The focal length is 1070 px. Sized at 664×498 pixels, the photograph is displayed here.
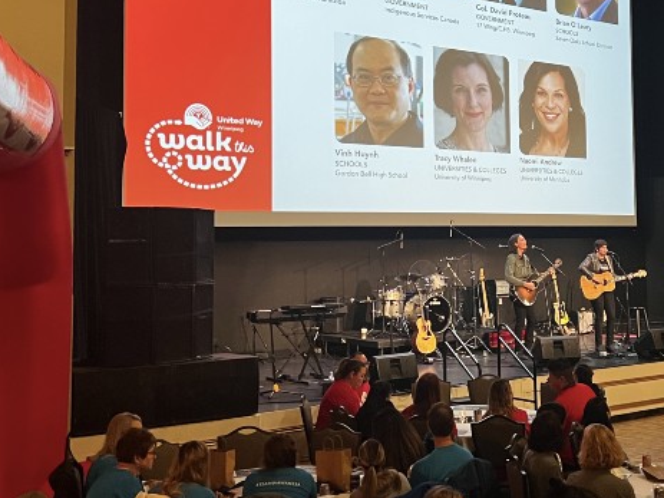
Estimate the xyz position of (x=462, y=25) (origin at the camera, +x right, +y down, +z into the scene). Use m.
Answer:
(1.35, -2.30, 10.74)

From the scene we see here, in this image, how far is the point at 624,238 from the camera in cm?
1418

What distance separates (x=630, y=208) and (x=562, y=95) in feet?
6.09

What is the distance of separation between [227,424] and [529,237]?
6.87 meters

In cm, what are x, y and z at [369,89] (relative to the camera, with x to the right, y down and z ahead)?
(37, -150, 1000)

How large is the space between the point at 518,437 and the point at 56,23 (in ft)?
12.1

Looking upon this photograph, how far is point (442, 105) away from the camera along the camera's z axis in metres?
10.6

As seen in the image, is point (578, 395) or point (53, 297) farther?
point (578, 395)

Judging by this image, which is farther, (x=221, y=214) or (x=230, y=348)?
(x=230, y=348)

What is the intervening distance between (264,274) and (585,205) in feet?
12.5

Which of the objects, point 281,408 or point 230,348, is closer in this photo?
point 281,408

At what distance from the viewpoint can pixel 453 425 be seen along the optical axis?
16.3 ft

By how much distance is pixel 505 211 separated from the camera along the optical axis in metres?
11.3

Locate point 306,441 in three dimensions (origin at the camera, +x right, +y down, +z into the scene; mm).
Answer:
(-150, 1313, 7567)

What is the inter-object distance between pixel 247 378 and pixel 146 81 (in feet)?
8.35

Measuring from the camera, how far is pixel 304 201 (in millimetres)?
9612

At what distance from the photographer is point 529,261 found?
512 inches

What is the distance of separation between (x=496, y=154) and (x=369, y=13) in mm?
2237

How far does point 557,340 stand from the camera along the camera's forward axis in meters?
9.27

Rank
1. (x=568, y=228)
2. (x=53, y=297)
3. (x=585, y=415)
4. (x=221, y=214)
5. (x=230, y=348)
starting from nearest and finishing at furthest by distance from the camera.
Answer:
(x=53, y=297) → (x=585, y=415) → (x=221, y=214) → (x=230, y=348) → (x=568, y=228)

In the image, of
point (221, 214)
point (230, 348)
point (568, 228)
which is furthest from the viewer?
point (568, 228)

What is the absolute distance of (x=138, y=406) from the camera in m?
7.00

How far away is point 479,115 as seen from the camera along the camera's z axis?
11.0 metres
